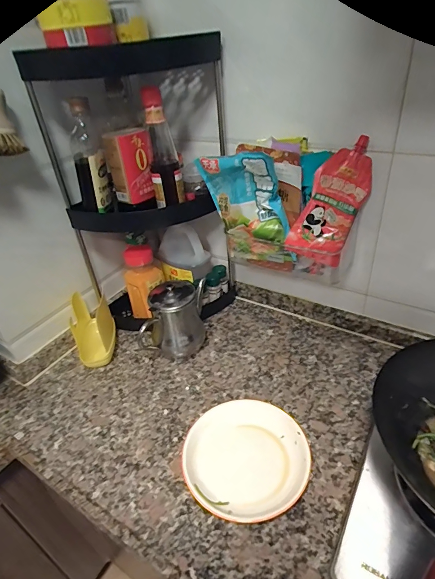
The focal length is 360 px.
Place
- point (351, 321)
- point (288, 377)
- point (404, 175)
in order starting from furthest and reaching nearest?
point (351, 321) → point (288, 377) → point (404, 175)

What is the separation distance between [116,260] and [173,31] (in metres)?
0.536

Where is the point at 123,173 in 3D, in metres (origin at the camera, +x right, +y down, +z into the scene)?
(-0.191, -0.238, 0.732)

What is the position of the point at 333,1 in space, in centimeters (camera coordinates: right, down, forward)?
(19.9, -49.4, 61.4)

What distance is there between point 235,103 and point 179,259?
0.371 metres

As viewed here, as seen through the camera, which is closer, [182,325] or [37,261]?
[182,325]

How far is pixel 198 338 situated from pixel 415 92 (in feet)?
1.988

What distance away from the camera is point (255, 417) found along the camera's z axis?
2.154 feet

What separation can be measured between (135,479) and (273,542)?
9.43 inches

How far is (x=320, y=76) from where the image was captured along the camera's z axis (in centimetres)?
68.1

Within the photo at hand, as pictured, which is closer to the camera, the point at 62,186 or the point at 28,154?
the point at 28,154

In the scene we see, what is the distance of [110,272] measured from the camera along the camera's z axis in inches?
37.65

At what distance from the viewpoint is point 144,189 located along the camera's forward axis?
763 millimetres

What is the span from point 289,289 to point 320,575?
1.932 ft

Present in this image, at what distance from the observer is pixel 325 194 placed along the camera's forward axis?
0.644m

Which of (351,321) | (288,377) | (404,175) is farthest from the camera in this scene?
(351,321)

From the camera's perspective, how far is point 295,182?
24.82 inches

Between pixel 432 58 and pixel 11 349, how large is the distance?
36.99 inches

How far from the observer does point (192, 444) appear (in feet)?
1.985

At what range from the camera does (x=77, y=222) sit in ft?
2.582

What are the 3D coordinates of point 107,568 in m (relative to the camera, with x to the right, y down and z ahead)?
(-0.369, 0.936, 1.201)

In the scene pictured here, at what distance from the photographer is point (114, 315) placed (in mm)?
941

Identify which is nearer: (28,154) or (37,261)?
(28,154)
